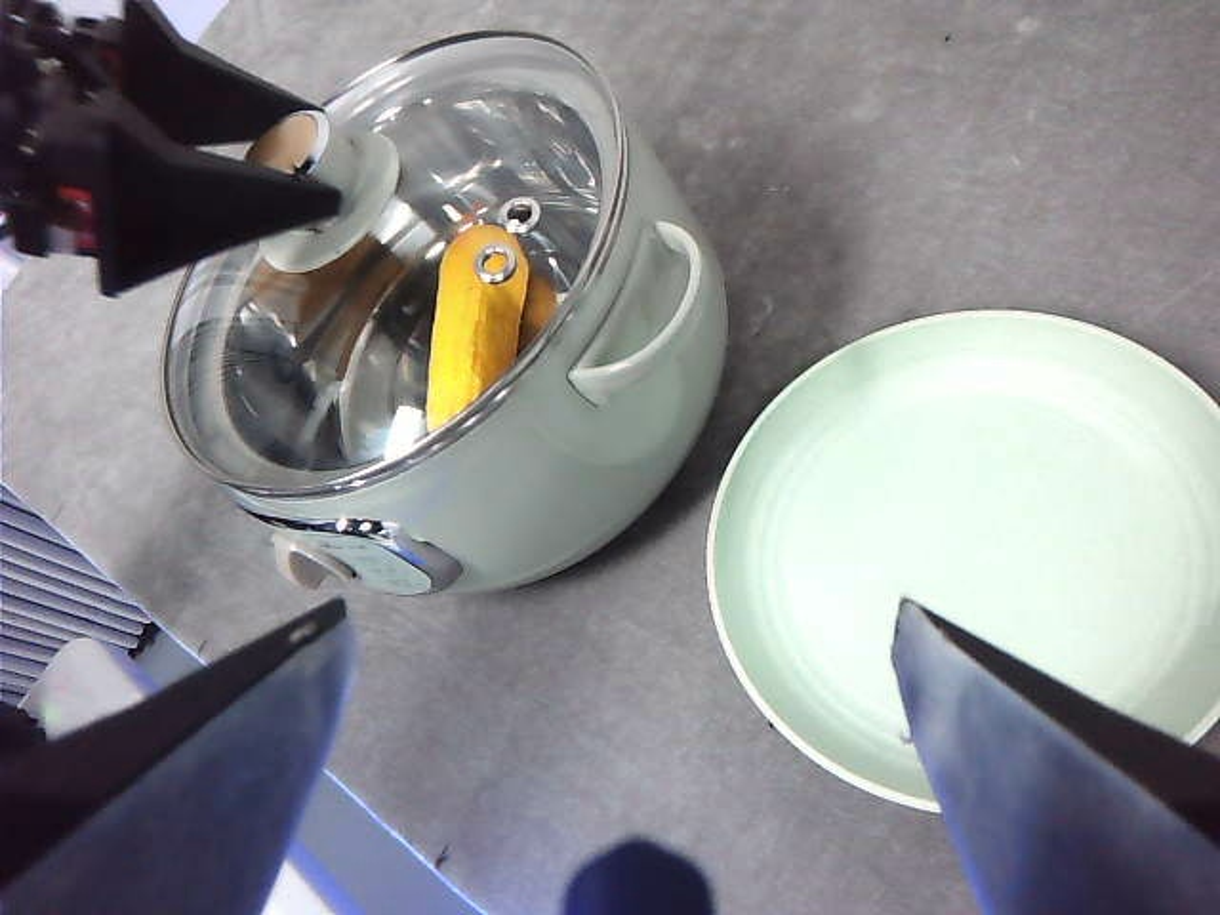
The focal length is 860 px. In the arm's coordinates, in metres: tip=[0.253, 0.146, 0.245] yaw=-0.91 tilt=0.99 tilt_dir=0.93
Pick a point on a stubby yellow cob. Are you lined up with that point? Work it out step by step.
Stubby yellow cob: at (477, 325)
Going straight down, the gripper lands at: (860, 848)
Error right in the picture ~ -0.132 m
Error up in the picture ~ 0.219 m
Picture right, in the arm's axes = (cos(yaw), sin(yaw)) = (cos(-0.91), sin(-0.91)) = (0.614, -0.790)
Picture up, in the arm's axes = (-sin(yaw), cos(yaw)) = (0.790, 0.614)
Move = error right * picture right + error up * picture up = -0.132 * (0.614, -0.790) + 0.219 * (0.790, 0.614) = (0.092, 0.239) m
New position = tip + move = (0.253, 0.146) + (0.092, 0.239) = (0.345, 0.385) m
Length of the move = sqrt(0.092**2 + 0.239**2) = 0.256 m
Lined up (within 0.02 m)? 0.256 >= 0.02, so no
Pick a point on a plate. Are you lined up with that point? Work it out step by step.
Plate: at (1001, 467)
Going straight down, the gripper lands at: (860, 848)
Error right in the picture ~ 0.078 m
Error up in the picture ~ 0.137 m
Picture right, in the arm's axes = (cos(yaw), sin(yaw)) = (cos(-0.91), sin(-0.91)) = (0.614, -0.790)
Picture up, in the arm's axes = (-sin(yaw), cos(yaw)) = (0.790, 0.614)
Move = error right * picture right + error up * picture up = 0.078 * (0.614, -0.790) + 0.137 * (0.790, 0.614) = (0.156, 0.022) m
New position = tip + move = (0.253, 0.146) + (0.156, 0.022) = (0.409, 0.168) m
Length of the move = sqrt(0.156**2 + 0.022**2) = 0.158 m
Lined up (within 0.02 m)? 0.158 >= 0.02, so no
